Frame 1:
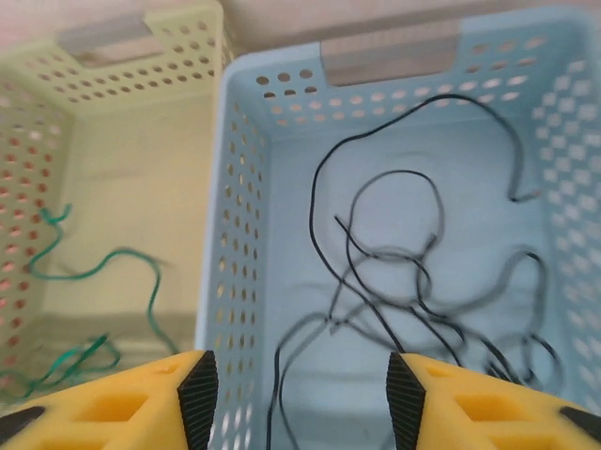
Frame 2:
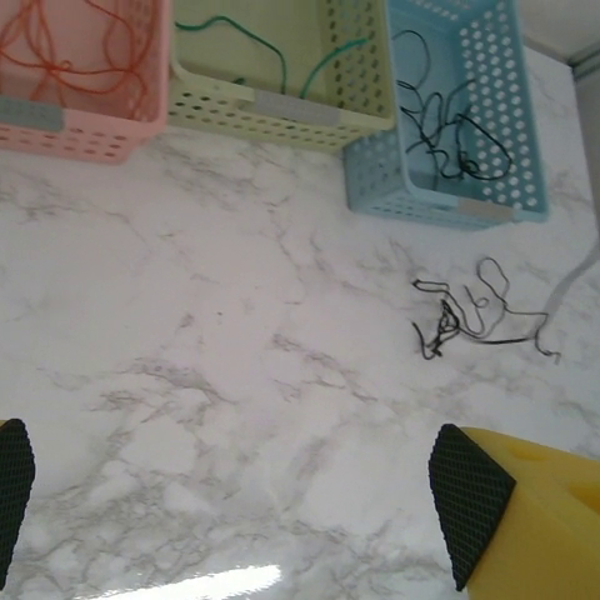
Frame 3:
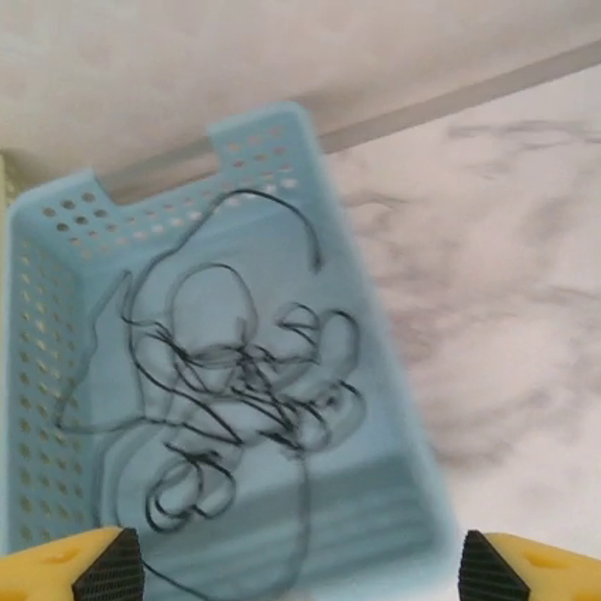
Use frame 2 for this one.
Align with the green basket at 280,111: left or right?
Right

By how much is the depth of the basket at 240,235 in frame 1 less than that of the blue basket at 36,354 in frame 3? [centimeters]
10cm

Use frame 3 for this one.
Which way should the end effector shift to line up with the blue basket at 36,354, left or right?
Left

